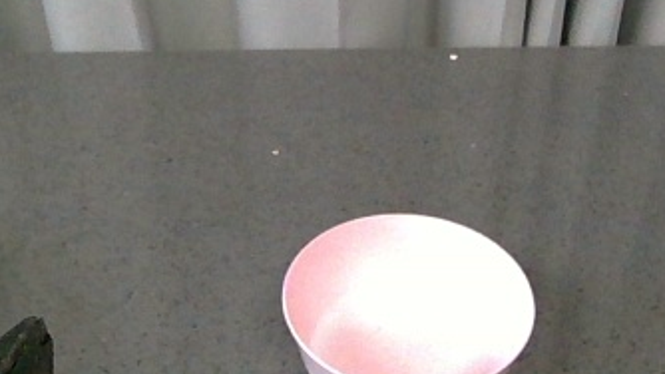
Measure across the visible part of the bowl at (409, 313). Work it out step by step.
True size ≈ 12.0 cm
Edges: (287, 324), (532, 324)
Size in pixels = 532 − 287 = 245 px
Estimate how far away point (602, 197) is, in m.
0.53
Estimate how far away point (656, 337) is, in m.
0.42
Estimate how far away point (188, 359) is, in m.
0.41
